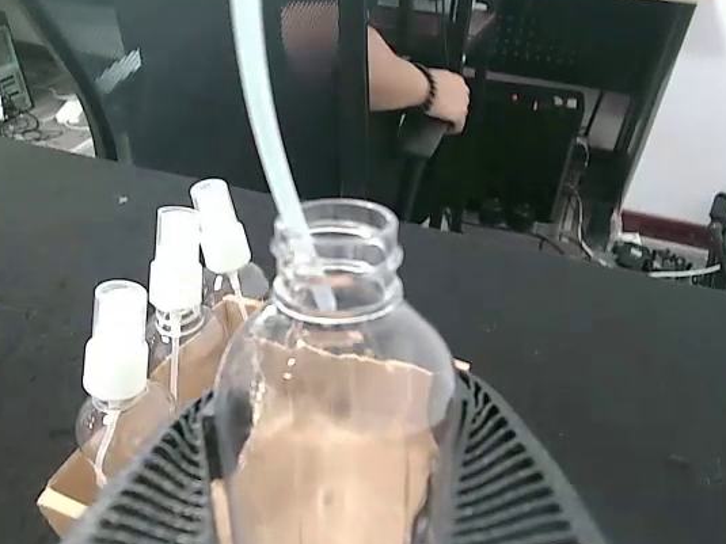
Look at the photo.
Q: Need depth of the brown cardboard box near 64,499 from the camera.
a. 41.9 centimetres b. 26.2 centimetres c. 67.1 centimetres
A: b.
Q: Which is further off, pixel 125,132 or pixel 565,129?
a. pixel 565,129 b. pixel 125,132
A: a.
Q: How far does pixel 681,163 lie from the point of view of this shot?
a. 152.3 centimetres b. 87.4 centimetres c. 265.5 centimetres
A: a.
Q: Could you figure out which of pixel 345,254 and pixel 196,347 is farther away?
a. pixel 345,254 b. pixel 196,347
A: b.
Q: Does the gap between the lens and pixel 53,527 exceed 50 centimetres?
a. No b. Yes
A: a.
Q: how far away is pixel 341,312 from the camera in this shot
a. 10.3 centimetres b. 15.7 centimetres c. 6.8 centimetres d. 23.8 centimetres
A: a.
